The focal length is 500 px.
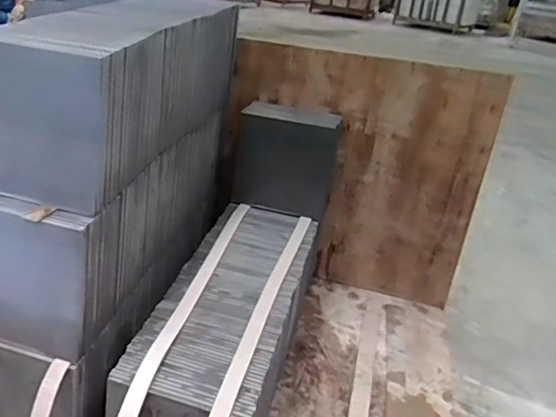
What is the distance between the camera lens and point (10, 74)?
0.964 metres

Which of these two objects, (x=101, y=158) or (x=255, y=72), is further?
(x=255, y=72)

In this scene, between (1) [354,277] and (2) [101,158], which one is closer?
(2) [101,158]

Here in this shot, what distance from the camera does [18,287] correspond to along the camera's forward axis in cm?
108.7

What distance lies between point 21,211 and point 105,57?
37.5cm

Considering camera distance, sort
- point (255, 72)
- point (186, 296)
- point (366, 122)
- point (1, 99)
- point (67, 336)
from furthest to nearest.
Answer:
1. point (366, 122)
2. point (255, 72)
3. point (186, 296)
4. point (67, 336)
5. point (1, 99)

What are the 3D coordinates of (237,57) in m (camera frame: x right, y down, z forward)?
(-0.156, -0.581, 1.923)

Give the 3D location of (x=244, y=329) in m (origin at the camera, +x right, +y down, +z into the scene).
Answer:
(-0.092, 0.331, 1.378)

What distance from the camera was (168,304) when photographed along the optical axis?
1394mm

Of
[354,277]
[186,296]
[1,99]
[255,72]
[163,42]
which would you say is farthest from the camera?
[354,277]

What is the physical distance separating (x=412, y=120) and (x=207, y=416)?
5.475ft

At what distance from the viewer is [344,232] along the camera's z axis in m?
2.520

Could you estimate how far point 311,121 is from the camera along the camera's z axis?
2.209 metres

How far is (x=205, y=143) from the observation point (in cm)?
194.5

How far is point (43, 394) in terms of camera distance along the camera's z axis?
1.067 meters

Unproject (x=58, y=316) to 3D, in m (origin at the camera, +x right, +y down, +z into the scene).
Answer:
(-0.495, 0.244, 1.099)

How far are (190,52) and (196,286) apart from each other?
27.51 inches

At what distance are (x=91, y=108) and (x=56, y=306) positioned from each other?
1.487 ft

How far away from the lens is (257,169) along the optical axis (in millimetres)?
2516

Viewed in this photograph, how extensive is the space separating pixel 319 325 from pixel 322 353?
0.170 metres

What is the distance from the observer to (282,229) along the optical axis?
6.638 feet

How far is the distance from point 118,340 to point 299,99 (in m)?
1.251
